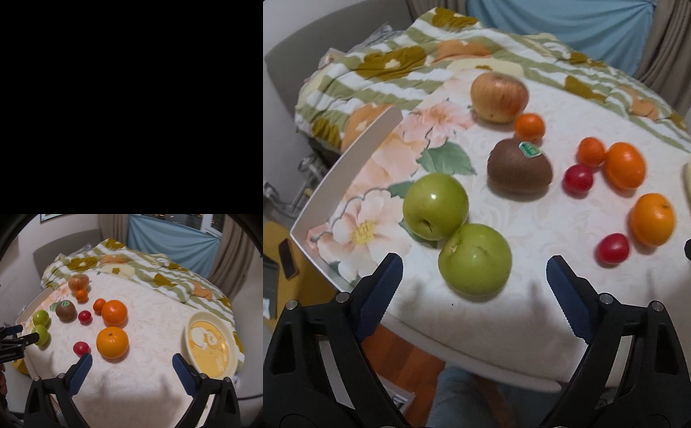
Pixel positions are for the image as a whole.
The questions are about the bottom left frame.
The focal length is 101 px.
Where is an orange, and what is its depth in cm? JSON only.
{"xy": [112, 342], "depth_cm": 15.7}
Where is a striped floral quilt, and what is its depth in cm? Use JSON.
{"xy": [131, 263], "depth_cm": 78.6}
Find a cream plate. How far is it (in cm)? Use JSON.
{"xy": [211, 345], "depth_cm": 20.0}
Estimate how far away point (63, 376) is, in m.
0.06
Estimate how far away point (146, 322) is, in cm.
23.7
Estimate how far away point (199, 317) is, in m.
0.23
